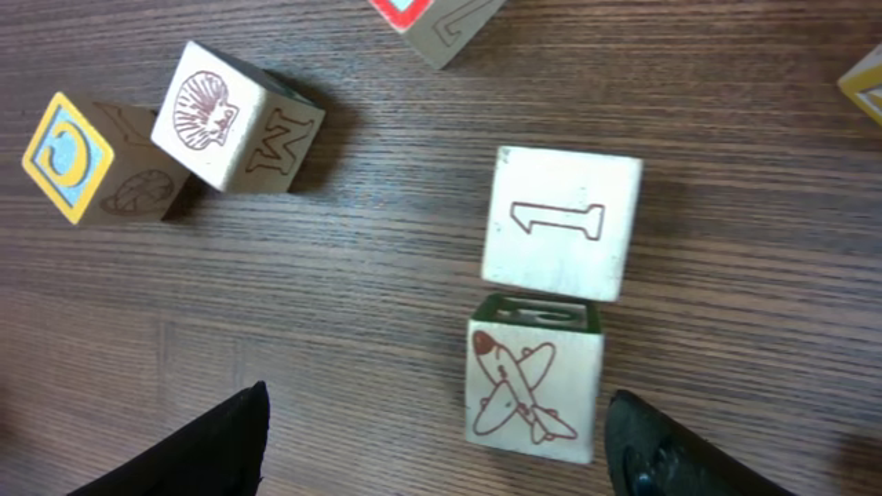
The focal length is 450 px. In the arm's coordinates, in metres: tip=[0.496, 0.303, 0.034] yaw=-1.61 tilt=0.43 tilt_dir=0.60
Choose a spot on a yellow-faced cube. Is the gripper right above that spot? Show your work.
Yellow-faced cube: pixel (76, 157)
Going straight down, the gripper lands at: (473, 351)
Gap right in the picture ≈ -0.113 m
Gap up in the picture ≈ 0.057 m
Picture right, in the arm's axes = (cos(yaw), sin(yaw)) = (cos(-1.61), sin(-1.61)) = (-0.039, -0.999)
Picture up, in the arm's axes = (-sin(yaw), cos(yaw)) = (0.999, -0.039)
Move = gap right × picture right + gap up × picture up = -0.113 × (-0.039, -0.999) + 0.057 × (0.999, -0.039) = (0.061, 0.111) m
New position = tip + move = (0.496, 0.303) + (0.061, 0.111) = (0.557, 0.414) m
Length of the move = √(0.061² + 0.111²) = 0.127 m
Lined up (within 0.02 m)? 0.127 ≥ 0.02, so no
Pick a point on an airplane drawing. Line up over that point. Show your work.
Airplane drawing: pixel (518, 380)
Going straight down, the gripper lands at: (473, 351)
Gap right in the picture ≈ 0.017 m
Gap up in the picture ≈ 0.005 m (measured in the arm's xy plane; from this camera angle, the point appears below the landing spot)
Picture right, in the arm's axes = (cos(yaw), sin(yaw)) = (cos(-1.61), sin(-1.61)) = (-0.039, -0.999)
Picture up, in the arm's axes = (-sin(yaw), cos(yaw)) = (0.999, -0.039)
Move = gap right × picture right + gap up × picture up = 0.017 × (-0.039, -0.999) + 0.005 × (0.999, -0.039) = (0.004, -0.017) m
New position = tip + move = (0.496, 0.303) + (0.004, -0.017) = (0.500, 0.286) m
Length of the move = √(0.004² + (-0.017)²) = 0.017 m
Lined up already (within 0.02 m)? 0.017 < 0.02, so yes
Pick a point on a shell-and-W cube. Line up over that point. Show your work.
Shell-and-W cube: pixel (236, 117)
Going straight down, the gripper lands at: (473, 351)
Gap right in the picture ≈ -0.057 m
Gap up in the picture ≈ 0.066 m
Picture right, in the arm's axes = (cos(yaw), sin(yaw)) = (cos(-1.61), sin(-1.61)) = (-0.039, -0.999)
Picture up, in the arm's axes = (-sin(yaw), cos(yaw)) = (0.999, -0.039)
Move = gap right × picture right + gap up × picture up = -0.057 × (-0.039, -0.999) + 0.066 × (0.999, -0.039) = (0.068, 0.054) m
New position = tip + move = (0.496, 0.303) + (0.068, 0.054) = (0.564, 0.357) m
Length of the move = √(0.068² + 0.054²) = 0.087 m
Lined up already (within 0.02 m)? 0.087 ≥ 0.02, so no
